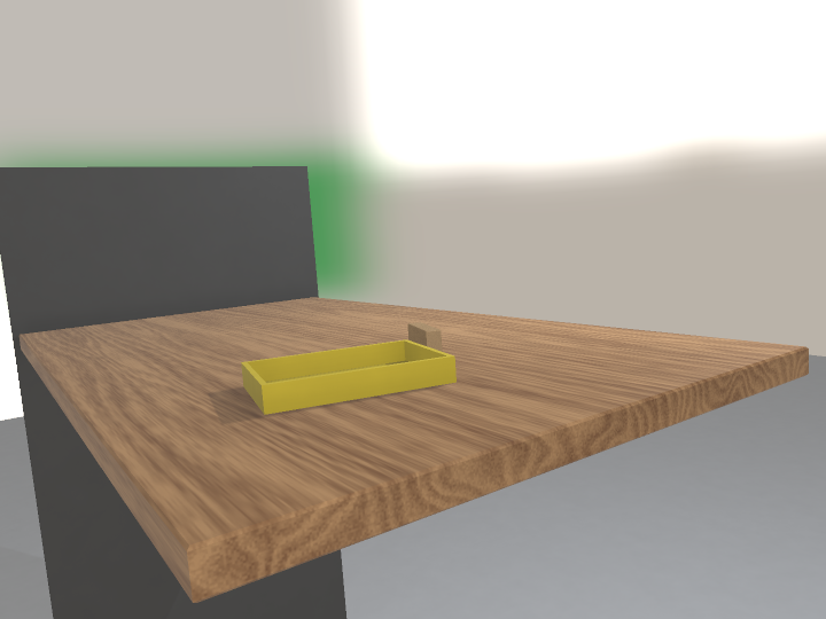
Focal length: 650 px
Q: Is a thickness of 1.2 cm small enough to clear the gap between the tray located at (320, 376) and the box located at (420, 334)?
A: yes
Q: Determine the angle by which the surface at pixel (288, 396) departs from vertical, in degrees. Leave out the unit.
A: 0
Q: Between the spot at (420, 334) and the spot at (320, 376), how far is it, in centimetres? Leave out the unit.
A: 21.4
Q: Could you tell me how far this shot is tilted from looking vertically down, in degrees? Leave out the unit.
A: 83
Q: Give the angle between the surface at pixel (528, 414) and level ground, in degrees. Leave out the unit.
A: 0
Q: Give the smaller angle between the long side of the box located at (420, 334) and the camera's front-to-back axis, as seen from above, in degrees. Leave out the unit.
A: 16
